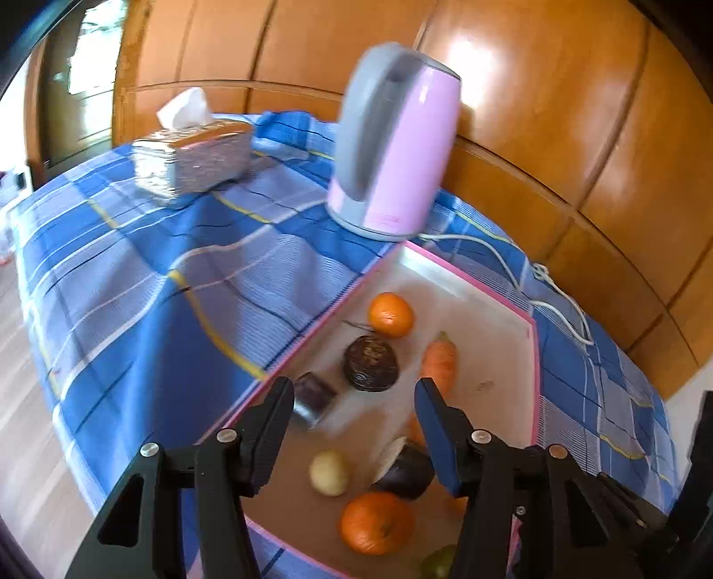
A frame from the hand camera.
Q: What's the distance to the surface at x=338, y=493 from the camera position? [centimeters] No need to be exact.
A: Estimated at 12 centimeters.
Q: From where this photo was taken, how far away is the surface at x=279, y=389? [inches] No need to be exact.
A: 4 inches.
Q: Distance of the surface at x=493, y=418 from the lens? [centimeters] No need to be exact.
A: About 20 centimeters.
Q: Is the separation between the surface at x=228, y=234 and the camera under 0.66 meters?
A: yes
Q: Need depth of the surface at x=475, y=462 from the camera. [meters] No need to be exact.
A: About 0.07 meters from the camera.
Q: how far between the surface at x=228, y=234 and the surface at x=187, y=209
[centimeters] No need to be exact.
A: Roughly 9 centimeters.
